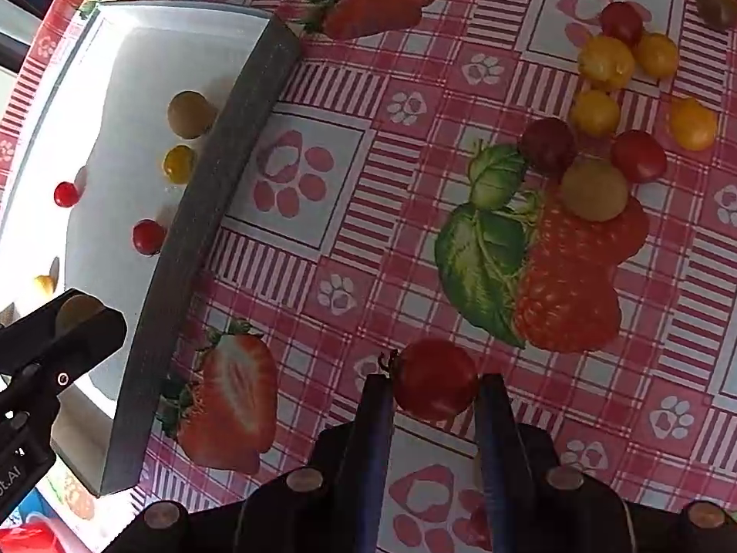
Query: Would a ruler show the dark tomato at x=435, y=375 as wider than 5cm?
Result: no
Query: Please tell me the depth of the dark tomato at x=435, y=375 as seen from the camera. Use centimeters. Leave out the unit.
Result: 11.9
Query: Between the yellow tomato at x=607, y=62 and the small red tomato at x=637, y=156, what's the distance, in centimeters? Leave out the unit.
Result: 4.3
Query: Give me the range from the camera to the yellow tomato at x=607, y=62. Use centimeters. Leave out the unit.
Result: 17.7
